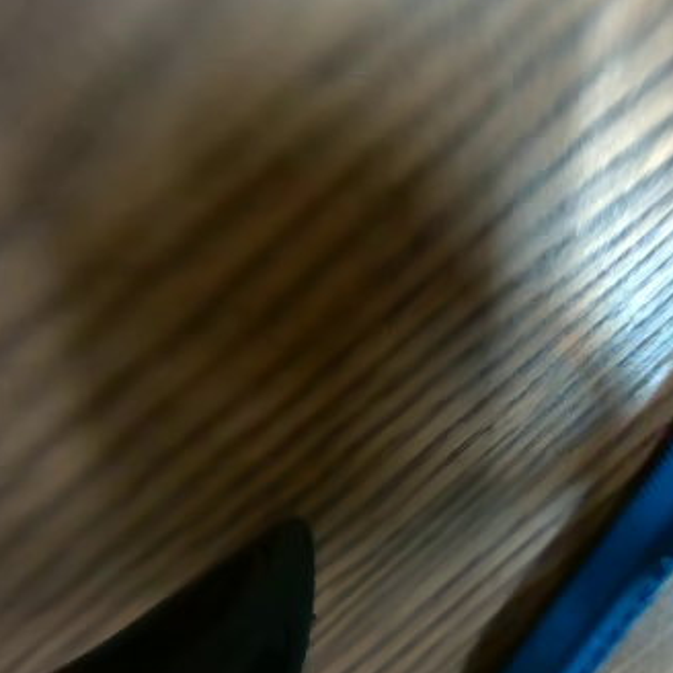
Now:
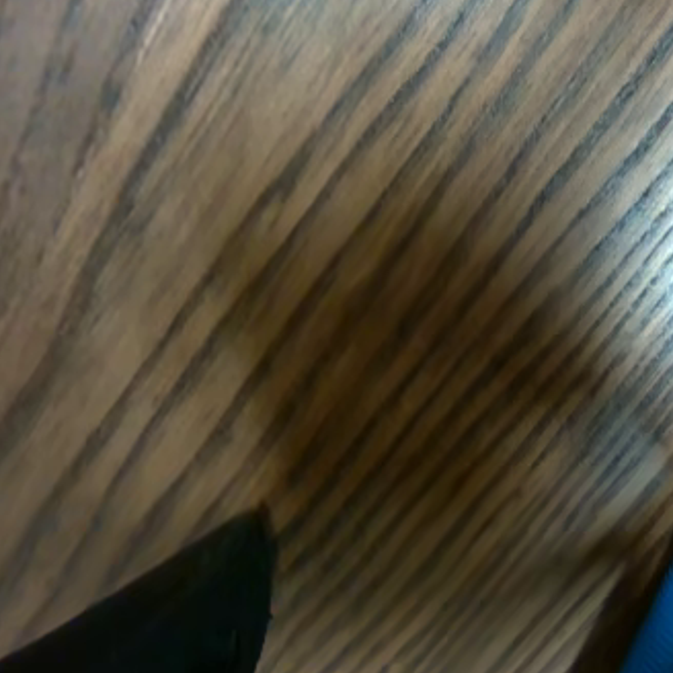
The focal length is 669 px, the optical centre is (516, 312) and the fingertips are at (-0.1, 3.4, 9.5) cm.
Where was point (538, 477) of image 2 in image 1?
[515, 414]
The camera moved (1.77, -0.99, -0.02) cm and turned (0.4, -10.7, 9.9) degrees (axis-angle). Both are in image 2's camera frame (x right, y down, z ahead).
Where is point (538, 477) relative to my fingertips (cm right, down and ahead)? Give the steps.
Match in image 1: (515, 414)
Lens distortion: small
Corrected for the turn = (515, 414) rotated by (-0.4, 10.7, -9.9) degrees = (659, 409)
Disparity in x = 659 - 538 = 121 px
Pixels from centre = 659 - 516 = 143 px
Depth = (focal length * move right - pixels from centre * move ahead) / disparity = (669 * 1.77 - 143 * (-0.02)) / 121 = (1184.13 - (-2.86)) / 121 = 1186.99 / 121 = 9.8 cm
Right of the camera = (x - centre x) * depth / focal length = (538 - 516) * 9.8 / 669 = 0.3 cm
Down from the camera = (y - centre y) * depth / focal length = (477 - 312) * 9.8 / 669 = 2.4 cm
From the fingertips = (right, down, depth) - fingertips = (0.3, 2.4, 9.8) - (-0.1, 3.4, 9.5) = (0.4, -1.0, 0.3) cm
Is that point where the fingertips would close? maybe
